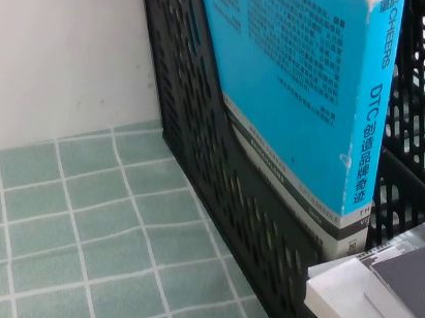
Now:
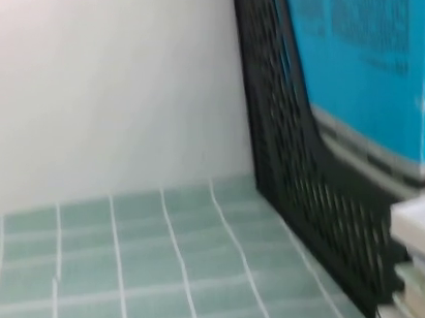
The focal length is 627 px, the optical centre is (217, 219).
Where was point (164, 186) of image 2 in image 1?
[60, 138]
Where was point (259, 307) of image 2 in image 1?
[165, 310]
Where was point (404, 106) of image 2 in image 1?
[327, 156]
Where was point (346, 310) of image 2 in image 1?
[258, 314]
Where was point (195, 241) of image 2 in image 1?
[96, 217]
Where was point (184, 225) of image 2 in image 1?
[83, 194]
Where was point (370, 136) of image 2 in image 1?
[288, 165]
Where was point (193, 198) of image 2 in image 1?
[94, 155]
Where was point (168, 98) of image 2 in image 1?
[56, 43]
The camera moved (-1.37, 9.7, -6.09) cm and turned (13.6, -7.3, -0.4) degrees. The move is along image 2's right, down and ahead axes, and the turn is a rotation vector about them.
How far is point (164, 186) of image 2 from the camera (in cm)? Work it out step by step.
In image 1: (60, 138)
Lens distortion: small
Without the rotation = (60, 138) rotated by (-13.6, 7.3, 0.4) degrees = (143, 287)
Parallax in y = 287 - 186 = 101 px
Pixels from centre = 287 - 219 = 68 px
Depth = (focal length * move down - pixels from centre * move ahead) / parallax = (627 * 9.7 - 68 * (-6.09)) / 101 = (6081.9 - (-414.12)) / 101 = 6496.02 / 101 = 64.3 cm
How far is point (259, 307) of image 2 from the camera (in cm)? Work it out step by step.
In image 1: (165, 310)
Lens distortion: small
Without the rotation = (165, 310) rotated by (-13.6, 7.3, 0.4) degrees = (243, 470)
Parallax in y = 470 - 307 = 163 px
Pixels from centre = 470 - 219 = 251 px
Depth = (focal length * move down - pixels from centre * move ahead) / parallax = (627 * 9.7 - 251 * (-6.09)) / 163 = (6081.9 - (-1528.59)) / 163 = 7610.49 / 163 = 46.7 cm
